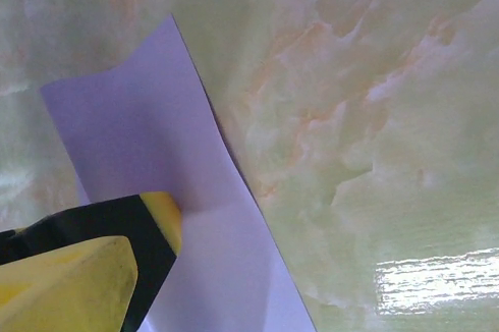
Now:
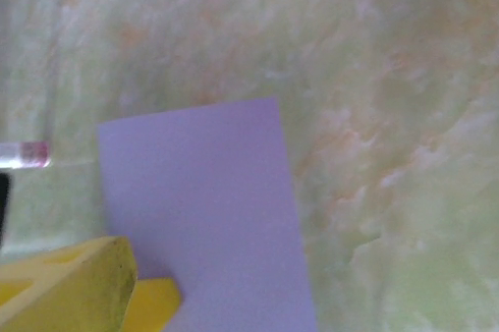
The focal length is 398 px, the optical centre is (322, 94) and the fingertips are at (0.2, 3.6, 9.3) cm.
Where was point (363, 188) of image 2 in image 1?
[343, 104]
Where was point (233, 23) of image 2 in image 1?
out of view
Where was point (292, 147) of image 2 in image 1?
[242, 52]
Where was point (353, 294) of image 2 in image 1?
[339, 243]
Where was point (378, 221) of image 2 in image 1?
[367, 148]
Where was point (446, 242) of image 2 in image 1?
[468, 176]
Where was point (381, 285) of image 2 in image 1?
[376, 231]
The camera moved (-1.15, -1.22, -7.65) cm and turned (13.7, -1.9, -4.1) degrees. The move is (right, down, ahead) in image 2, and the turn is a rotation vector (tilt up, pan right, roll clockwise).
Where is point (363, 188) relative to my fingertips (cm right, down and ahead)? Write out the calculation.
In image 1: (343, 104)
Lens distortion: small
With the camera's turn undone = (343, 104) rotated by (-13.7, 1.9, 4.1) degrees = (353, 204)
Disparity in y = 204 - 188 = 16 px
Pixels from centre = 204 - 94 = 110 px
Depth = (focal length · move down - pixels from centre · move ahead) / disparity = (398 · (-1.22) - 110 · (-7.65)) / 16 = (-485.56 - (-841.5)) / 16 = 355.94 / 16 = 22.2 cm
Right of the camera = (x - centre x) · depth / focal length = (363 - 322) · 22.2 / 398 = 2.3 cm
Down from the camera = (y - centre y) · depth / focal length = (188 - 94) · 22.2 / 398 = 5.2 cm
Offset = (right, down, depth) - fingertips = (2.3, 5.2, 22.2) - (0.2, 3.6, 9.3) = (2.1, 1.6, 12.9) cm
Between the fingers? no
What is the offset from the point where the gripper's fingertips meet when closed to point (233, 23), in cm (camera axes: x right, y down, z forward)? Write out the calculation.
In image 1: out of view, so can't triangulate
Depth ≈ 30.1 cm
Right of the camera = (x - centre x) · depth / focal length = (233 - 322) · 30.1 / 398 = -6.7 cm
Down from the camera = (y - centre y) · depth / focal length = (23 - 94) · 30.1 / 398 = -5.4 cm
Offset = (right, down, depth) - fingertips = (-6.7, -5.4, 30.1) - (0.2, 3.6, 9.3) = (-6.9, -9.0, 20.8) cm
Between the fingers? no
